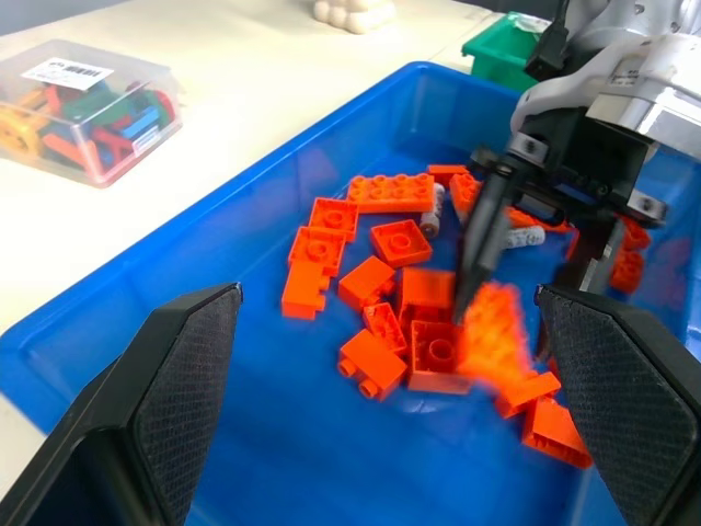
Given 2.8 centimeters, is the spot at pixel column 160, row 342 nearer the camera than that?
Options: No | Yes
No
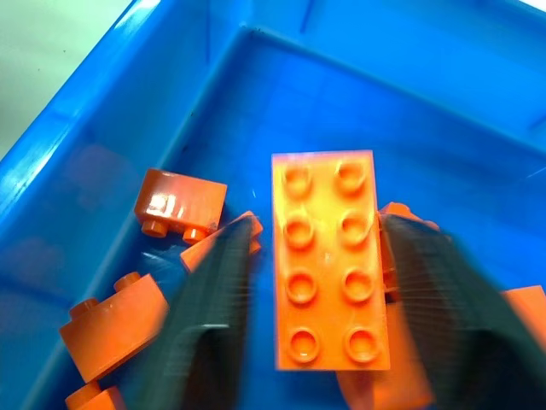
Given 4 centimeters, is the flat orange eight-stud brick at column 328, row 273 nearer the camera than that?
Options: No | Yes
No
